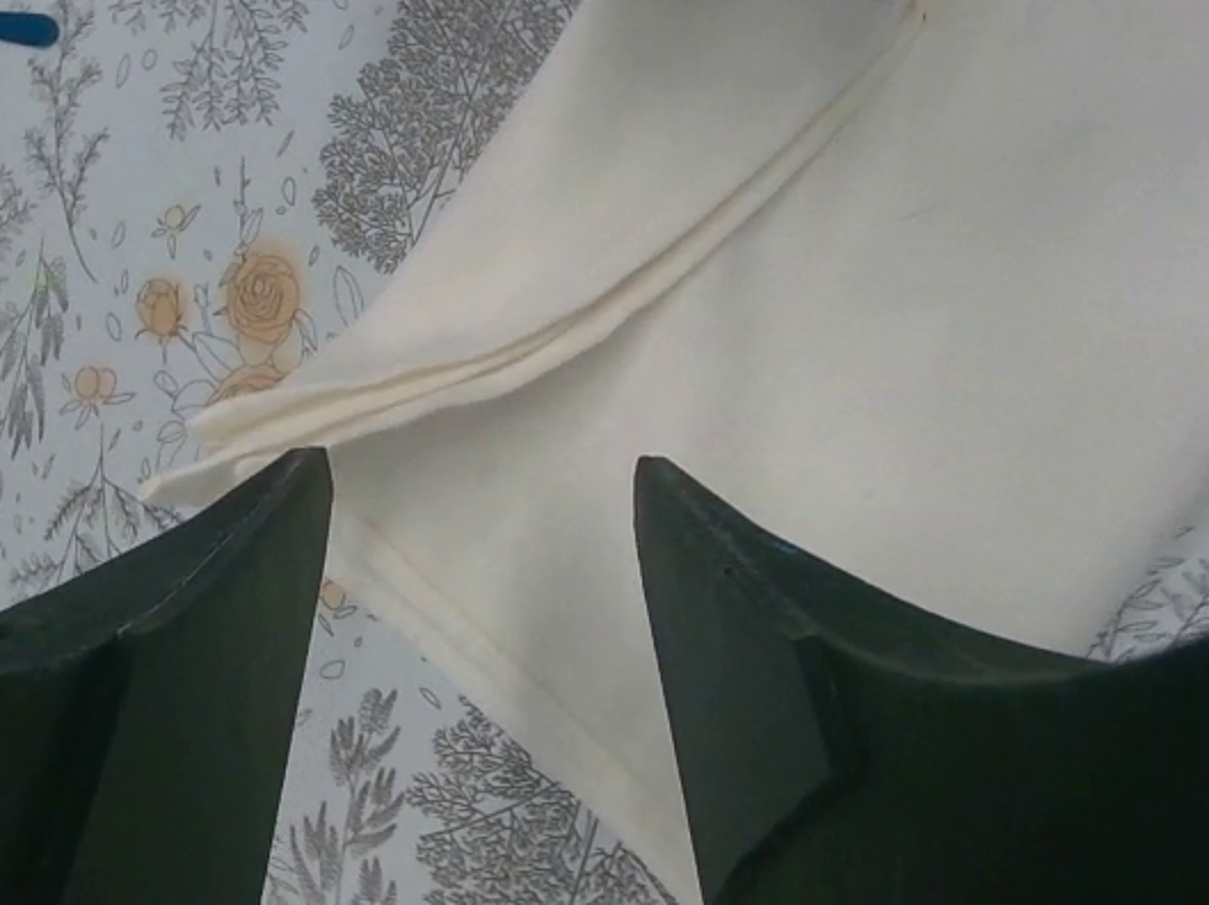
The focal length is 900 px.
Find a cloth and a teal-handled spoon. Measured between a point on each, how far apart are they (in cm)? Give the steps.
Cloth: pixel (853, 263), depth ≈ 21.3 cm
Teal-handled spoon: pixel (35, 30), depth ≈ 31.6 cm
Offset in the image plane ≈ 26.5 cm
Depth offset = 31.6 - 21.3 = 10.3 cm
Total distance = sqrt(offset in the image plane^2 + depth offset^2) = sqrt(26.5^2 + 10.3^2) = 28.4 cm
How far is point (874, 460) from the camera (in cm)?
21.2
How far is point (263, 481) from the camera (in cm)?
12.8
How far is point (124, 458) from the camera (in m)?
0.293
